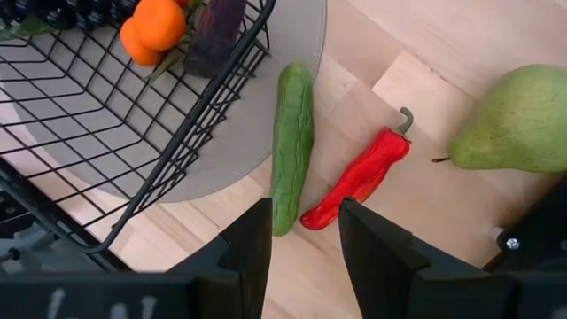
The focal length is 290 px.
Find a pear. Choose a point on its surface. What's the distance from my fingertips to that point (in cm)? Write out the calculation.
Where the fingertips would meet: at (313, 206), depth ≈ 10.9 cm
Pear: at (519, 120), depth ≈ 19.4 cm
Forward = object depth - fingertip depth = 19.4 - 10.9 = 8.5 cm
Right of the fingertips ≈ 15.0 cm
Down from the fingertips ≈ -4.5 cm
Straight-line distance = sqrt(forward^2 + right^2 + down^2) = sqrt(8.5^2 + 15.0^2 + (-4.5)^2) = 17.8 cm
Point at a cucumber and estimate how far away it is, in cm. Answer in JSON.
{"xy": [291, 141], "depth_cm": 25.3}
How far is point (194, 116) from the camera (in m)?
0.169
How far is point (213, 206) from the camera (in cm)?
31.8
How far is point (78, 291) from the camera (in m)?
0.033
